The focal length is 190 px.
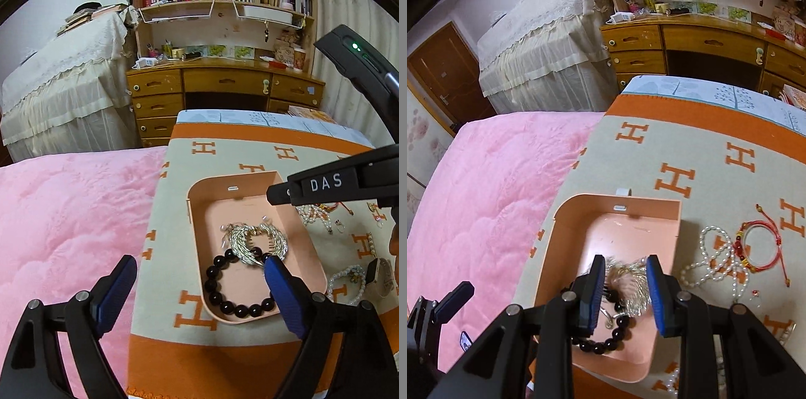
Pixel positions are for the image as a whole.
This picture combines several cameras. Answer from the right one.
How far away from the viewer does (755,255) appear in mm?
153

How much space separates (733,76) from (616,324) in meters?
1.122

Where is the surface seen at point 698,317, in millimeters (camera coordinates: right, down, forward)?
(36, 47, 57)

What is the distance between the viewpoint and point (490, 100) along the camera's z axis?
1639 millimetres

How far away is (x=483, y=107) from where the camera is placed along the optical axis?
2284 mm

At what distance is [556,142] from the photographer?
0.547m

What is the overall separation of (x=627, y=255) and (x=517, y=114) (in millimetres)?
881

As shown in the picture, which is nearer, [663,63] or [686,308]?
[686,308]

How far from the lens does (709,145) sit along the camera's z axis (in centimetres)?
23.8

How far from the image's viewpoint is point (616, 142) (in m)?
0.293

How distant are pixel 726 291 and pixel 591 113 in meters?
0.610

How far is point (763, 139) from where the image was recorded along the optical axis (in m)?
0.211

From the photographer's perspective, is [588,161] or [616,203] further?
[588,161]

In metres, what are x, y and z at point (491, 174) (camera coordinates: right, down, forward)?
(-0.449, -0.104, 0.626)

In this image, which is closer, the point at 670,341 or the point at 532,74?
the point at 670,341

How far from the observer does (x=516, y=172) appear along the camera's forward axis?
0.562 meters

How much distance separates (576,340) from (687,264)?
0.152 m

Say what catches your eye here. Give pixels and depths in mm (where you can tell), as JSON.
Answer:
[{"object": "black bead bracelet", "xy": [594, 346]}, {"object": "peach tray", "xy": [569, 214], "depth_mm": 218}, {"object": "pearl necklace", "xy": [713, 264]}, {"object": "silver rhinestone hair comb", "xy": [637, 285], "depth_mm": 170}, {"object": "red string bracelet", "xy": [762, 245]}]
